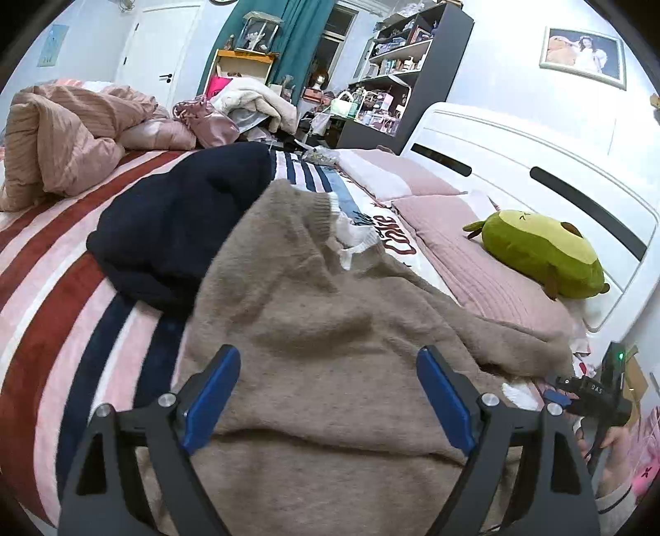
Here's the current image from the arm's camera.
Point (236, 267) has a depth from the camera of 8.1 in.
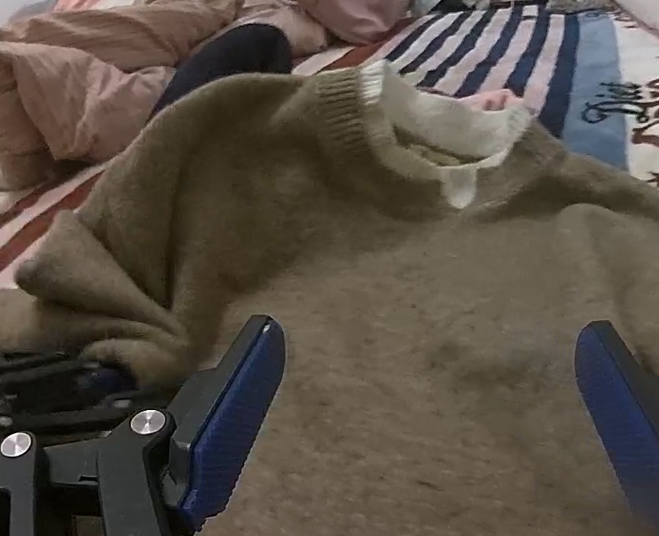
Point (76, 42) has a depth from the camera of 28.0 in.
